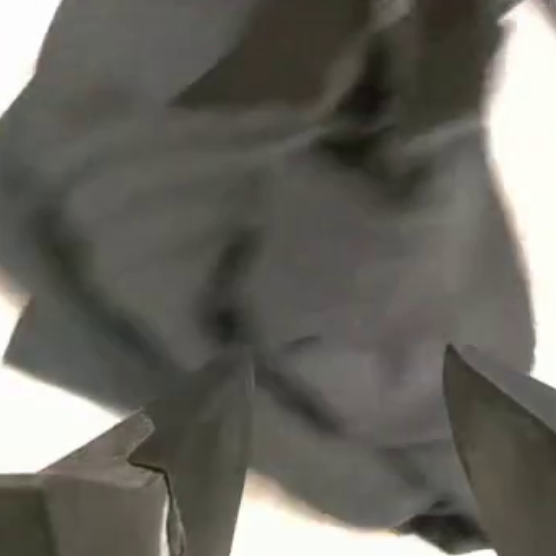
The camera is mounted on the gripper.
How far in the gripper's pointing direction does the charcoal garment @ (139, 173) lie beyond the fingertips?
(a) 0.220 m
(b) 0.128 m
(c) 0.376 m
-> (b) 0.128 m
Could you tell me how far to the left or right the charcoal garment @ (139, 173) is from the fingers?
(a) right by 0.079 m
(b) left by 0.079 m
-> (b) left by 0.079 m
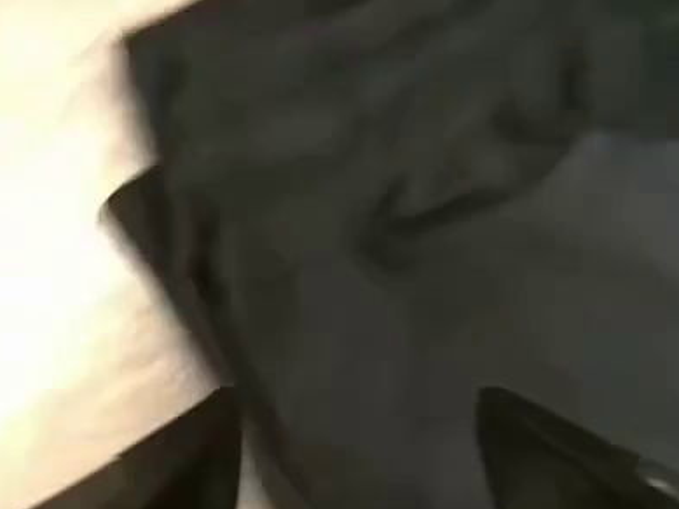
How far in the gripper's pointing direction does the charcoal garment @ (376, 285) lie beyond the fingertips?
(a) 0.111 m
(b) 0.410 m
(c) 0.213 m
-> (a) 0.111 m
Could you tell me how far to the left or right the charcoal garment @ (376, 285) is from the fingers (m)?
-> Right by 0.015 m
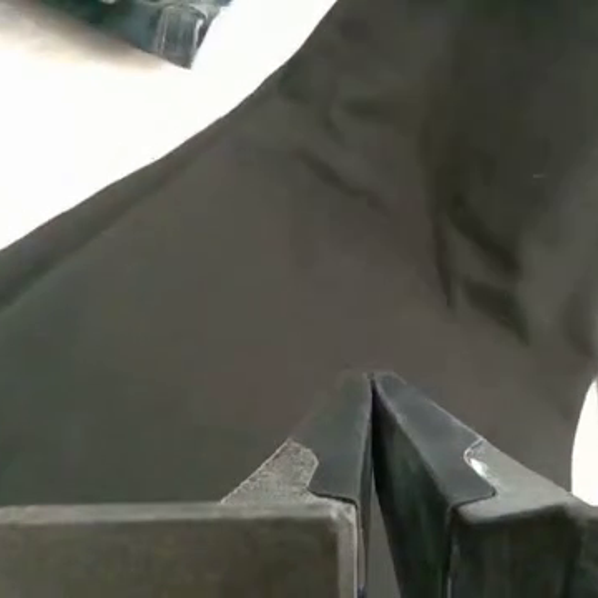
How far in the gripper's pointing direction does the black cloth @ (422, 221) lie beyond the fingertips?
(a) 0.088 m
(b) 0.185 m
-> (b) 0.185 m
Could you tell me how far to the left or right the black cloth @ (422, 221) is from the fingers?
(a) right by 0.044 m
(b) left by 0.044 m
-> (a) right by 0.044 m
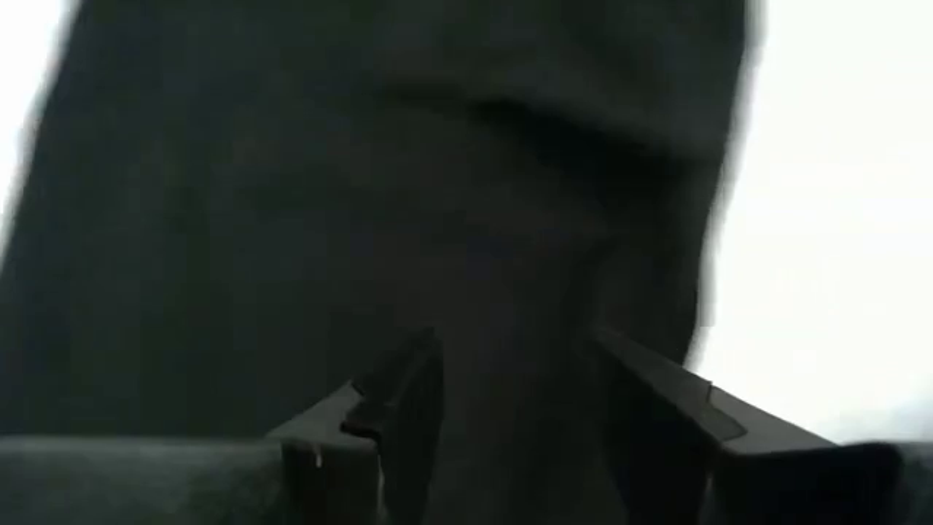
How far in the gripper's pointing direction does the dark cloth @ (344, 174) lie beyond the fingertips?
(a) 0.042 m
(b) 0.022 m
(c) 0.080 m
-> (c) 0.080 m
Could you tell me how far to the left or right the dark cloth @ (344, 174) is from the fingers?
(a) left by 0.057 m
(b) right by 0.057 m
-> (a) left by 0.057 m
